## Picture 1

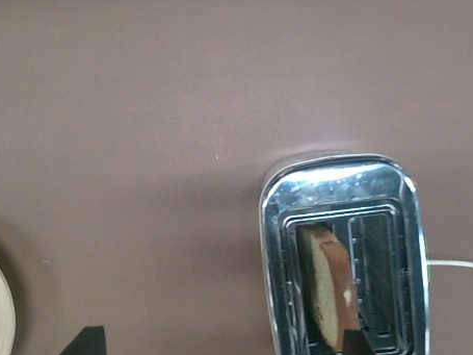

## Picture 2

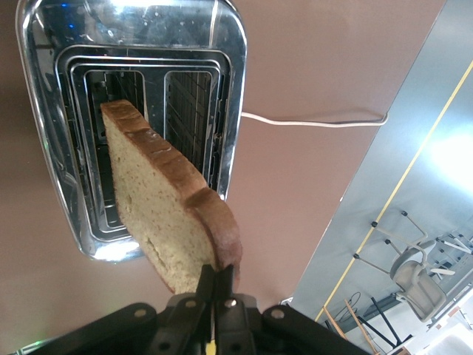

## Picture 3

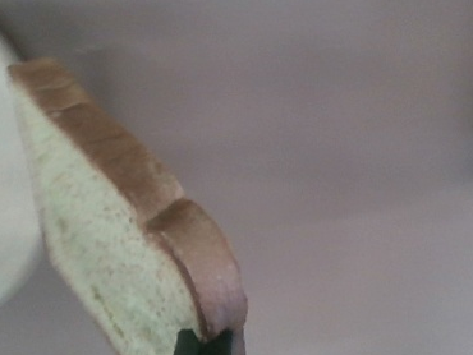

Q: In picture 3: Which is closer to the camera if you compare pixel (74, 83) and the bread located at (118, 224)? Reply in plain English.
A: The bread located at (118, 224).
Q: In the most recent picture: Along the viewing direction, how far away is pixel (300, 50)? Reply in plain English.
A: Its depth is about 374mm.
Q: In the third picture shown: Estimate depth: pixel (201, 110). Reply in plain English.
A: Around 379mm.
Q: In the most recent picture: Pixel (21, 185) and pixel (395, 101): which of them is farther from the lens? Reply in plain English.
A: That's pixel (395, 101).
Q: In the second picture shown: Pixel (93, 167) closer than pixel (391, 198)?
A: Yes
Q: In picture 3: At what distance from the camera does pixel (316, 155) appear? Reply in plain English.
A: Around 414mm.
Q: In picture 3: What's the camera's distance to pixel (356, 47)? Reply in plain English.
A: Close to 381mm.
